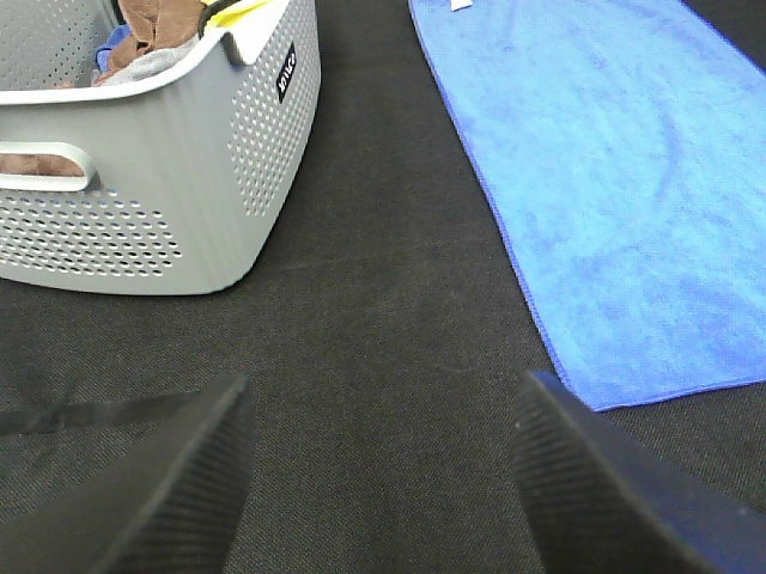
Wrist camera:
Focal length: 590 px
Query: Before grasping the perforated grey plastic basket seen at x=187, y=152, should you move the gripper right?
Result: no
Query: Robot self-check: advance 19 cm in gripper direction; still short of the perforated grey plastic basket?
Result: yes
